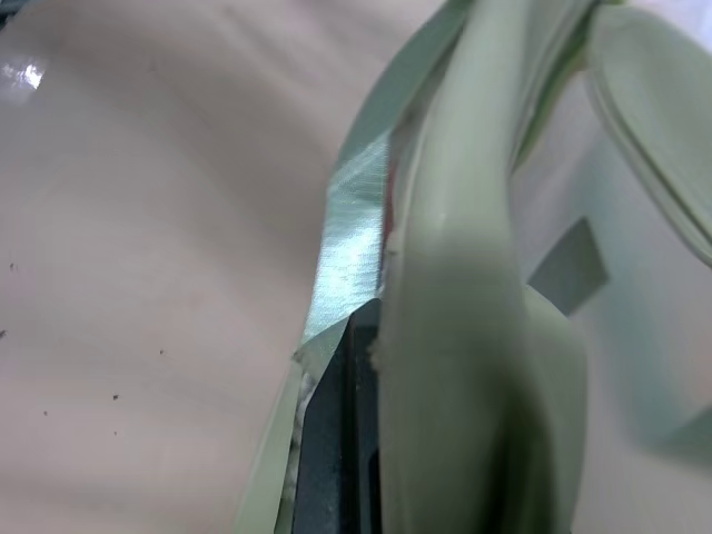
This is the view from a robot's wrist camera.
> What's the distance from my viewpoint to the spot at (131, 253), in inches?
7.8
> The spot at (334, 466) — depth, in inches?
2.4
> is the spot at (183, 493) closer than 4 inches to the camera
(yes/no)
No
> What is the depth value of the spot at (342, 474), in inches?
2.4
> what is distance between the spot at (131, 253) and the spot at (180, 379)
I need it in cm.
6.3
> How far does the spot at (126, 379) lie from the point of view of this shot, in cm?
17.0
